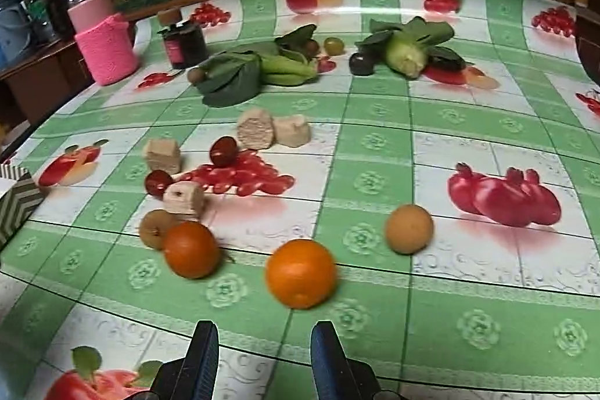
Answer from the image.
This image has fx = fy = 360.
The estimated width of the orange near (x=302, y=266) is 1.3 in.
